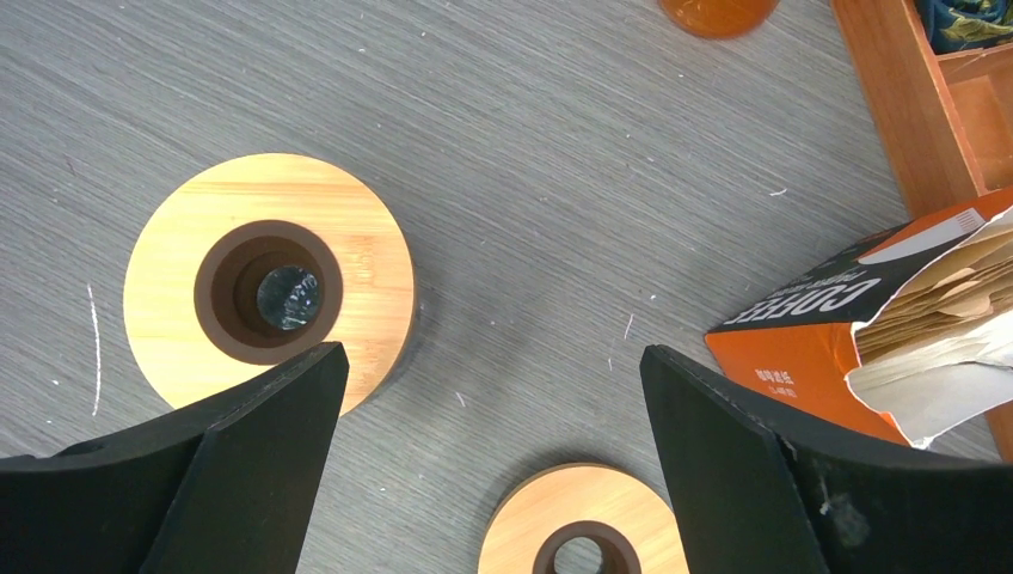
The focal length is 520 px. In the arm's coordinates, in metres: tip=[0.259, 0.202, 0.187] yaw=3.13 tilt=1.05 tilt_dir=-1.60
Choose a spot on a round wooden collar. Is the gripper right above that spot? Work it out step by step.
Round wooden collar: pixel (272, 212)
Going straight down, the gripper lands at: (485, 370)
Error right in the image ≈ -0.091 m
Error up in the image ≈ 0.063 m
Image right, in the arm's axes = (cos(yaw), sin(yaw)) = (cos(3.13), sin(3.13)) = (-1.000, 0.012)
Image up, in the arm's axes = (-sin(yaw), cos(yaw)) = (-0.012, -1.000)
Move = error right * image right + error up * image up = -0.091 * (-1.000, 0.012) + 0.063 * (-0.012, -1.000) = (0.090, -0.064) m
Target = tip + move = (0.259, 0.202) + (0.090, -0.064) = (0.349, 0.138) m
Distance to move = sqrt(0.090^2 + (-0.064)^2) = 0.110 m
Lined up (within 0.02 m)? 0.110 >= 0.02, so no
